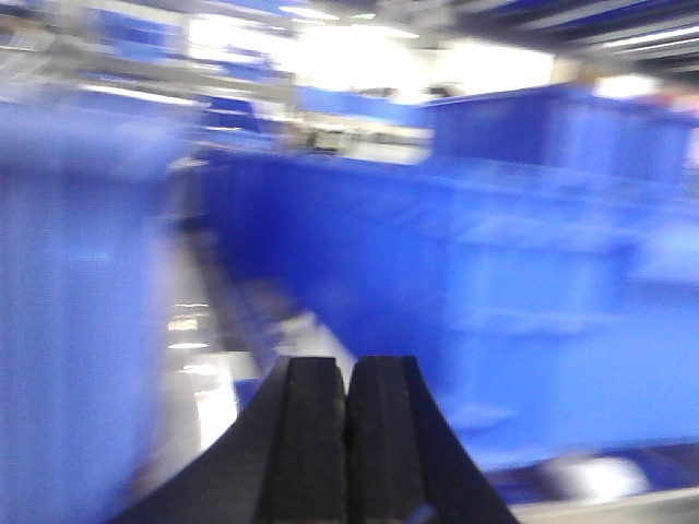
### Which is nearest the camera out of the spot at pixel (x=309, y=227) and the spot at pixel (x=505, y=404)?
The spot at pixel (x=505, y=404).

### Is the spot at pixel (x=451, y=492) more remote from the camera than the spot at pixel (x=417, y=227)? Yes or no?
No.

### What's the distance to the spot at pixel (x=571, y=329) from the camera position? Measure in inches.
About 12.2 inches.

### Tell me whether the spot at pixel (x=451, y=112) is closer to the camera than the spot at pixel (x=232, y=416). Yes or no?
No.

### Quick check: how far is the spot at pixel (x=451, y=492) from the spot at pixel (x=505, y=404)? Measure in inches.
About 10.0 inches.

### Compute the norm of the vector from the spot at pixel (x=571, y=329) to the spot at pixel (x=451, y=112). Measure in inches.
About 33.5 inches.

